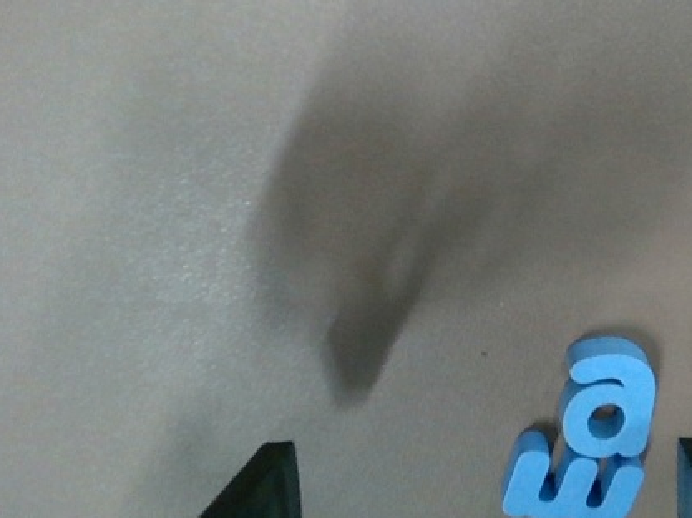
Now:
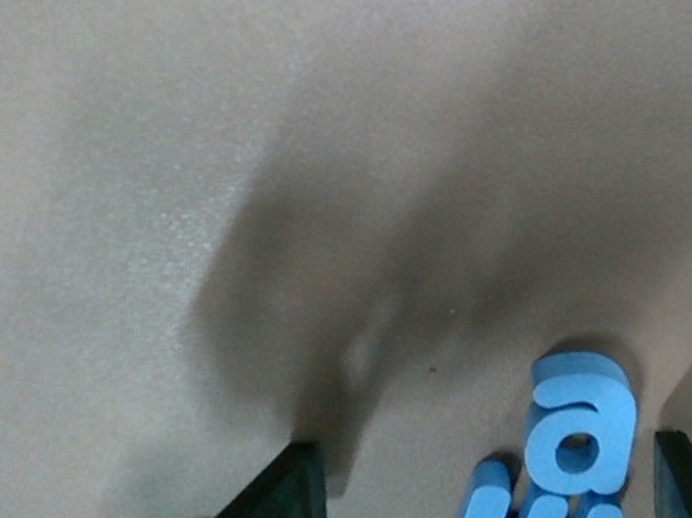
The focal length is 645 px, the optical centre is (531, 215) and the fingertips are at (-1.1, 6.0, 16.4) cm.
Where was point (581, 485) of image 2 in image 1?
[609, 449]
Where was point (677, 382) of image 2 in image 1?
[689, 361]
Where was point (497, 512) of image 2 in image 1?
[538, 473]
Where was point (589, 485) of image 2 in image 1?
[616, 449]
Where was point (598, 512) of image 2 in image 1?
[623, 472]
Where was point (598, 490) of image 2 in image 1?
[623, 453]
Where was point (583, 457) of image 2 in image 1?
[611, 425]
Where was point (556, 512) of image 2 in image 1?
[588, 472]
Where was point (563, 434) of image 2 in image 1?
[594, 405]
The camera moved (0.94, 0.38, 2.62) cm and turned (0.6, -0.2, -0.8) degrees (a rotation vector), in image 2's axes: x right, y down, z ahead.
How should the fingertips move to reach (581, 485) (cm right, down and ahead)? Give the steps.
Match in image 1: (609, 449)
Lens distortion: small
With the camera's turn undone = (609, 449) rotated by (-0.6, 0.2, 0.8) degrees = (608, 458)
Disparity in x = 608 − 581 = 27 px
Pixels from centre = 608 − 531 = 77 px
Depth = (focal length × move right − pixels from centre × move ahead) ÷ disparity = (645 × 0.94 − 77 × 2.62) ÷ 27 = (606.3 − 201.74) ÷ 27 = 404.56 ÷ 27 = 15.0 cm
Right of the camera = (x − centre x) × depth ÷ focal length = (581 − 531) × 15.0 ÷ 645 = 1.2 cm
Down from the camera = (y − centre y) × depth ÷ focal length = (485 − 215) × 15.0 ÷ 645 = 6.3 cm
From the fingertips = (right, down, depth) − fingertips = (1.2, 6.3, 15.0) − (-1.1, 6.0, 16.4) = (2.3, 0.3, -1.4) cm
Between the fingers? maybe
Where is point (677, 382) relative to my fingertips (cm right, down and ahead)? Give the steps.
Match in image 1: (689, 361)
Lens distortion: small
With the camera's turn undone = (689, 361) rotated by (-0.6, 0.2, 0.8) degrees = (690, 370)
Disparity in x = 690 − 677 = 13 px
Pixels from centre = 690 − 531 = 159 px
Depth = (focal length × move right − pixels from centre × move ahead) ÷ disparity = (645 × 0.94 − 159 × 2.62) ÷ 13 = (606.3 − 416.58) ÷ 13 = 189.72 ÷ 13 = 14.6 cm
Right of the camera = (x − centre x) × depth ÷ focal length = (677 − 531) × 14.6 ÷ 645 = 3.3 cm
Down from the camera = (y − centre y) × depth ÷ focal length = (382 − 215) × 14.6 ÷ 645 = 3.8 cm
From the fingertips = (right, down, depth) − fingertips = (3.3, 3.8, 14.6) − (-1.1, 6.0, 16.4) = (4.4, -2.2, -1.8) cm
Between the fingers? no
